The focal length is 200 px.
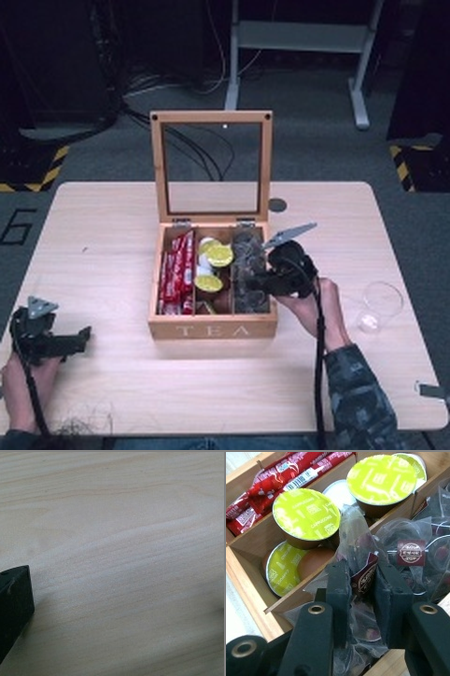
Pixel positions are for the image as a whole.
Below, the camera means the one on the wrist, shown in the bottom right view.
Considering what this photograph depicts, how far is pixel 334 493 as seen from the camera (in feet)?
0.619

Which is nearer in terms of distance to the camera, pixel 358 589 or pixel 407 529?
pixel 358 589

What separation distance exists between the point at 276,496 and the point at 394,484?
0.357ft

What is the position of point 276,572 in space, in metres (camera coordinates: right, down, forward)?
(-0.052, 0.007, 0.173)

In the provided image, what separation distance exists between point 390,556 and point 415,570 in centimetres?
2.1

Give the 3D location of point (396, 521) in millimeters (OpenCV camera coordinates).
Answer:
(46, -33, 158)

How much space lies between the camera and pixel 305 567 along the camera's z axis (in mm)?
168

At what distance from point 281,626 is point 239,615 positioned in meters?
0.112

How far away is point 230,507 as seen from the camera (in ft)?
0.679

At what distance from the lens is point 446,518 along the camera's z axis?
0.155m

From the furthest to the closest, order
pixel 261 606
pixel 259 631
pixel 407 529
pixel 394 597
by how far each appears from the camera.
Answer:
1. pixel 259 631
2. pixel 407 529
3. pixel 261 606
4. pixel 394 597

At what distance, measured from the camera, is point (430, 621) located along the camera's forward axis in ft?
0.208

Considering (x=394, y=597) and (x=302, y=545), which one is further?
(x=302, y=545)

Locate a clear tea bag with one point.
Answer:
(357, 545)

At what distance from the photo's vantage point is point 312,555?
0.171m

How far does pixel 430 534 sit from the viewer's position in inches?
6.06

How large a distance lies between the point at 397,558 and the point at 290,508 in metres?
0.090

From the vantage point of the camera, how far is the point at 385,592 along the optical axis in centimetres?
7.9
